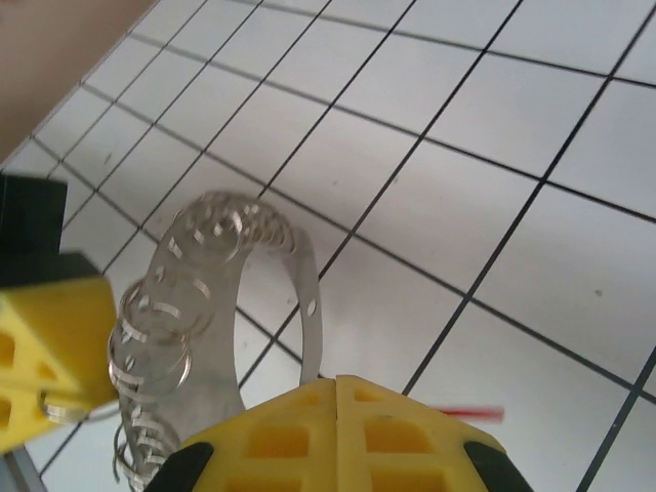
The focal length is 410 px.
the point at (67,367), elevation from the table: 0.187 meters
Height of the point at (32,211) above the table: 0.181 meters
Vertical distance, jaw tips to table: 0.175 meters
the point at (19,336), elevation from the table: 0.195 meters
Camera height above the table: 0.269 meters
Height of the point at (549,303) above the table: 0.000 meters
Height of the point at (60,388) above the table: 0.185 meters
